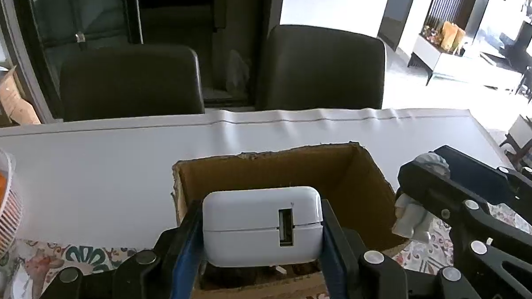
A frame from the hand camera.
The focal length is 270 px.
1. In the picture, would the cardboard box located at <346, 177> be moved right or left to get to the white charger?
Left.
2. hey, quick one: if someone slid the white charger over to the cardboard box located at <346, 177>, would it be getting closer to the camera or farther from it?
Farther.
